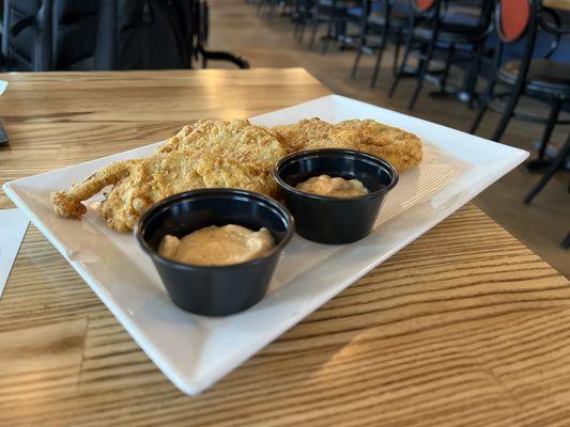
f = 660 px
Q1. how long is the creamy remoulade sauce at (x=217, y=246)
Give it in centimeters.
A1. 4.9

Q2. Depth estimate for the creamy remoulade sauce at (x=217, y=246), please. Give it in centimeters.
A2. 27.9

